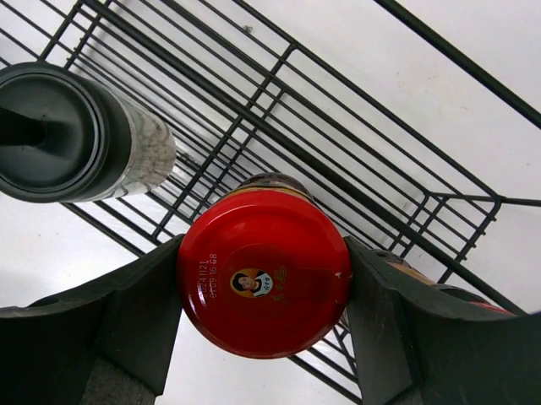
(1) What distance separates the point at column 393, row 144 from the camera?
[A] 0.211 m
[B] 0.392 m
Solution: B
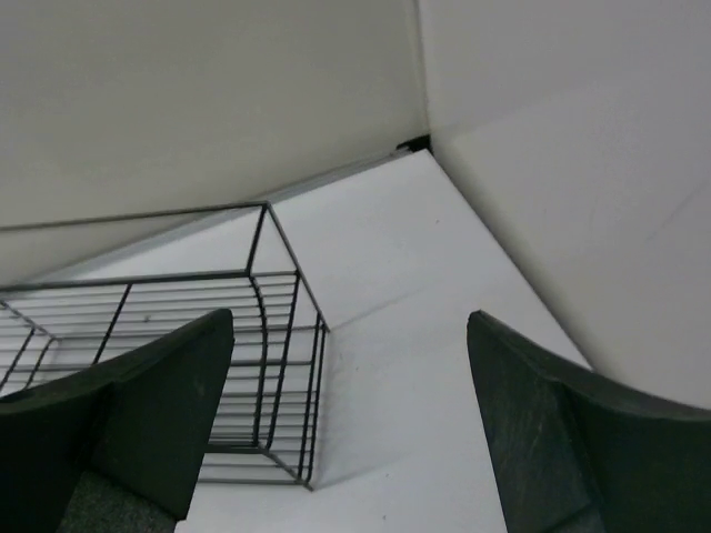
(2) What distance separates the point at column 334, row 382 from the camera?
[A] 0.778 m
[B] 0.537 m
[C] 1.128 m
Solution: B
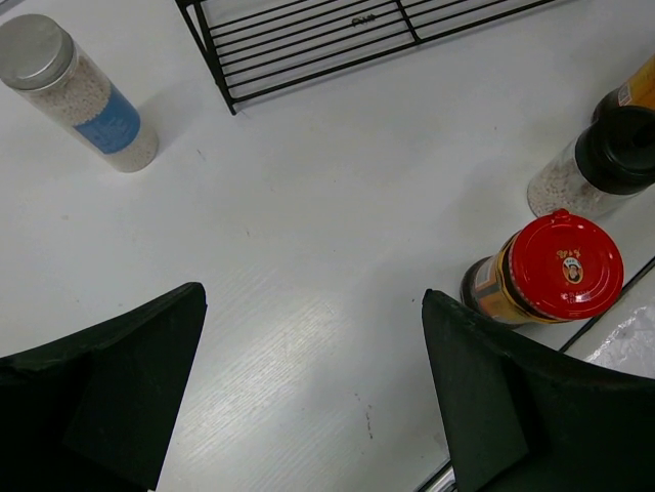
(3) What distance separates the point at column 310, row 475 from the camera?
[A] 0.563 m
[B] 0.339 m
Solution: B
